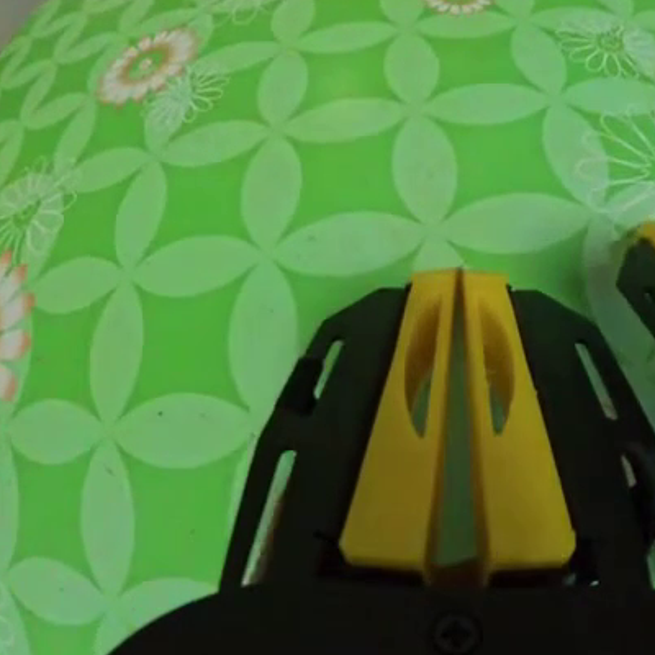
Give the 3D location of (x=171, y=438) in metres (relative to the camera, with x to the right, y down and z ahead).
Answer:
(-0.096, 0.067, 0.274)

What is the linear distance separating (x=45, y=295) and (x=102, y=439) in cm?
13.4

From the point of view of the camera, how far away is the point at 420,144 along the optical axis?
30.2 centimetres

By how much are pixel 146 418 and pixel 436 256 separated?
8.13 inches

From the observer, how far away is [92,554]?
10.35 inches

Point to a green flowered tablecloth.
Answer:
(365,105)

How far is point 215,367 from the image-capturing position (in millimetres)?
281

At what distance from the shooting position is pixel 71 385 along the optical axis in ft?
1.00

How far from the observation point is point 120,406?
0.951ft

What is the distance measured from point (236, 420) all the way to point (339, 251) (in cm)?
11.9

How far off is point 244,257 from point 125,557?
204mm

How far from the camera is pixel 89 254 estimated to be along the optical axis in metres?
0.34

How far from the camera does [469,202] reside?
0.910 feet

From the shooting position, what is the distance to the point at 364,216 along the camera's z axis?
0.956 feet

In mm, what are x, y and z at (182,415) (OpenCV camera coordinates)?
(-89, 53, 277)
